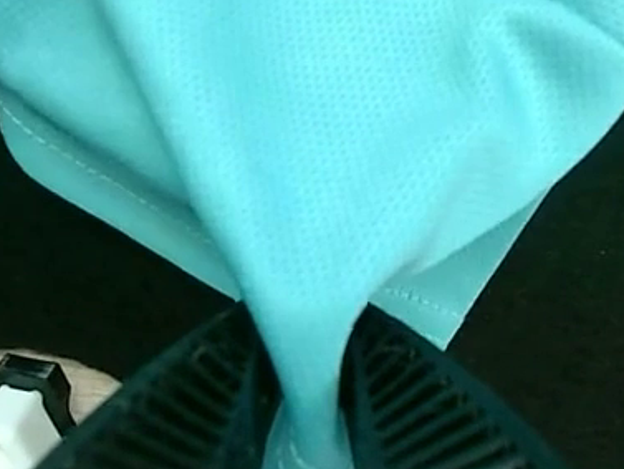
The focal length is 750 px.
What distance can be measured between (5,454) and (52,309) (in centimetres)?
3.7

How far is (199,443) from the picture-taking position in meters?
0.096

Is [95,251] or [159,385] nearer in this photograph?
[159,385]

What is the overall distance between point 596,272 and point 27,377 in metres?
0.145

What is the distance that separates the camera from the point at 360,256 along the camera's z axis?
123mm

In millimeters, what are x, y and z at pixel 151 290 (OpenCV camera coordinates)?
(-40, 14, 190)

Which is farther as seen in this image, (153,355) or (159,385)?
(153,355)

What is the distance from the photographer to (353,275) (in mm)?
122

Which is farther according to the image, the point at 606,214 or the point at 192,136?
the point at 606,214

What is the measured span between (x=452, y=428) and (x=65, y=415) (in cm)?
13.8

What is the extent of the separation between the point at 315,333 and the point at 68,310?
0.099m

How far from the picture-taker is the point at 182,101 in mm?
124

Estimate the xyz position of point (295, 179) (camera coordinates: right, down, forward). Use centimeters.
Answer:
(-0.3, -0.9, 12.4)

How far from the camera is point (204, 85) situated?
124mm

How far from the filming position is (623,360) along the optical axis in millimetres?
191

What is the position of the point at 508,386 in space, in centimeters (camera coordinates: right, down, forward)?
(5.1, 3.9, 19.5)

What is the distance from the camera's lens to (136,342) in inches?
7.75

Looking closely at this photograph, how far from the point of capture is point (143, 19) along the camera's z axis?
0.404ft

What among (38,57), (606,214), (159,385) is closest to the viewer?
(159,385)

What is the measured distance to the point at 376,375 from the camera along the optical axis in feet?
0.360

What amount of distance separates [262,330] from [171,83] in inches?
1.70

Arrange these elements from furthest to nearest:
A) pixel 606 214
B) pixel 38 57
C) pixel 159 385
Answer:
pixel 606 214 > pixel 38 57 > pixel 159 385
